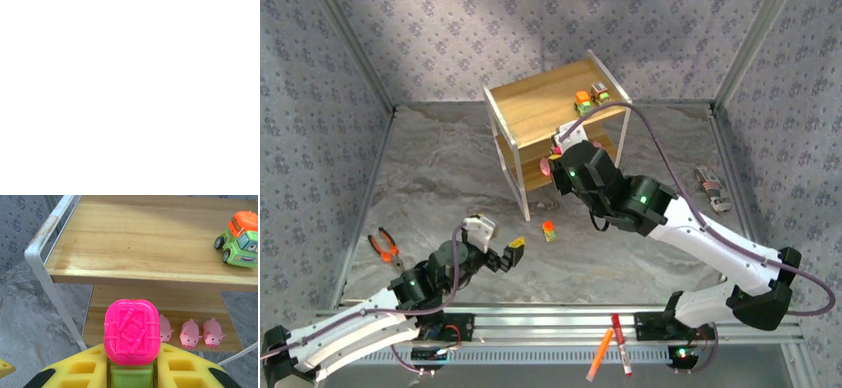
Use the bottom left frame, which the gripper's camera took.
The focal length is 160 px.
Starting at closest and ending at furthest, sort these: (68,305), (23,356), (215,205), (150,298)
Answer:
(215,205) < (150,298) < (23,356) < (68,305)

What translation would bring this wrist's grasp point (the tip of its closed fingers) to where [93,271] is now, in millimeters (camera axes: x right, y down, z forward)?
(-34, -53, 49)

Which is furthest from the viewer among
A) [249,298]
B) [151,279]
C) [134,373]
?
[249,298]

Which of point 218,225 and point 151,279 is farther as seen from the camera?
point 218,225

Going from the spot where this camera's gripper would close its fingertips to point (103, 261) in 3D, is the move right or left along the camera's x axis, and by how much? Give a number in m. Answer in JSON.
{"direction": "left", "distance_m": 0.026}

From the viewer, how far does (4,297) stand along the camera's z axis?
0.52 metres

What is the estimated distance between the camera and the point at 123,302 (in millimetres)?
71

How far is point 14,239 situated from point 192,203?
0.68 m

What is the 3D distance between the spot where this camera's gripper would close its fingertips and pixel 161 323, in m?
0.19

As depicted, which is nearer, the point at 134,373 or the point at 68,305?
the point at 134,373

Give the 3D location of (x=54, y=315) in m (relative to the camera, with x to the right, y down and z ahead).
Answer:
(-0.231, 0.075, 0.483)

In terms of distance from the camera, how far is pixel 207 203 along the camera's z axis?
9.84 inches

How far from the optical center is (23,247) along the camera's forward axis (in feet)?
2.21

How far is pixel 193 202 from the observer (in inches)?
9.82

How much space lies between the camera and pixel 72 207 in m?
0.20

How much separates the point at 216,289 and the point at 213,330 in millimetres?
158

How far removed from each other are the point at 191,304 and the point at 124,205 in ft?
0.77

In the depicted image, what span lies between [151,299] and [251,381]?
13.35 inches

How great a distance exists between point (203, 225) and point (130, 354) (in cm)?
20.4

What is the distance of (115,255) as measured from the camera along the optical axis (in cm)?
15.7

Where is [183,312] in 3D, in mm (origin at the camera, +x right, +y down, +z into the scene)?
(111, 42, 323)

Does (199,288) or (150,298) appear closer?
(199,288)

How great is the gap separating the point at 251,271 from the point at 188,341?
0.15 metres

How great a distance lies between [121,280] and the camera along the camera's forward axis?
0.14 meters

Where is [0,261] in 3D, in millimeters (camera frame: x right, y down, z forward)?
(-503, -118, 610)

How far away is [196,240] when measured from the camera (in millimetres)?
181

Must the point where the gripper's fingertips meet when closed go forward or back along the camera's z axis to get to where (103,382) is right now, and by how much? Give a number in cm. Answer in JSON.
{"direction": "back", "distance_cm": 2.9}
